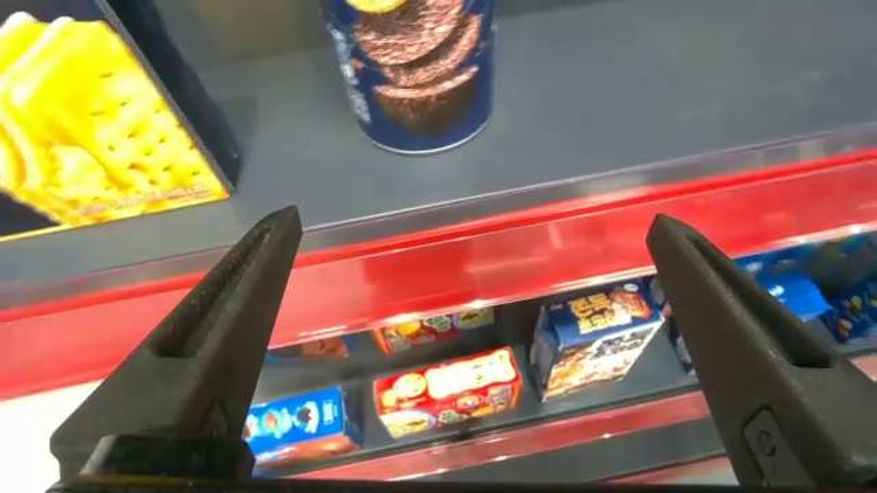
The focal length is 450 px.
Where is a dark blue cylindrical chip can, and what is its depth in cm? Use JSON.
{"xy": [411, 69], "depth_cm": 16.1}
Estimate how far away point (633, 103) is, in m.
0.207
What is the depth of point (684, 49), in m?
0.225
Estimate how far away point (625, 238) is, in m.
0.188
